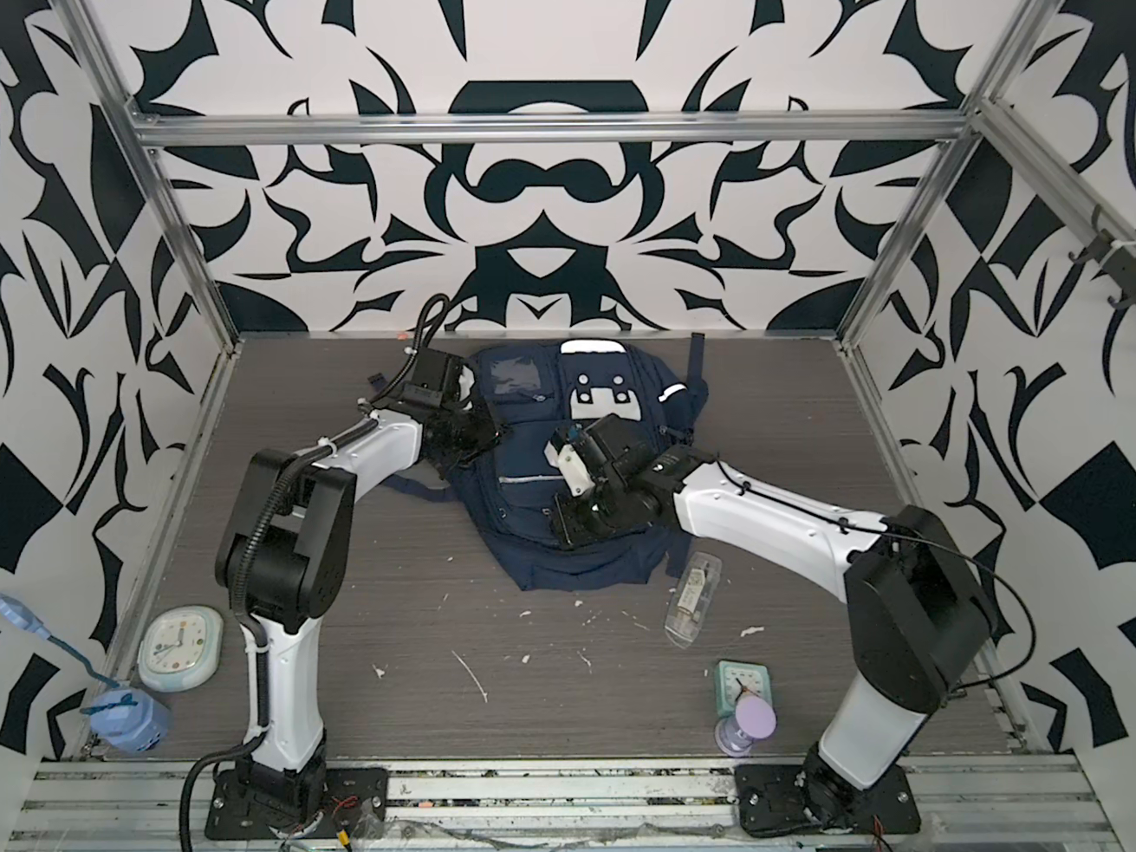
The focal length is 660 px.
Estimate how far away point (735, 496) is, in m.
0.595
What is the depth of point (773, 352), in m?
1.257
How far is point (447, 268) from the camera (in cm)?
116.6
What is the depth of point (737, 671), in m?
0.836
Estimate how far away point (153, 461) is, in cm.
102.4
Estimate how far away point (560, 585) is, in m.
0.908
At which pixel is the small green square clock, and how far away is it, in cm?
(736, 679), 82.8 cm
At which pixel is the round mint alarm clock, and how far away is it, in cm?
(185, 637), 85.3 cm
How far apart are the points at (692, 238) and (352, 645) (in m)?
0.853
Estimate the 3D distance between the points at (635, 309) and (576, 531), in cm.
59.8
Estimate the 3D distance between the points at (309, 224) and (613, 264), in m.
0.528
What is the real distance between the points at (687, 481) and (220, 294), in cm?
95.3
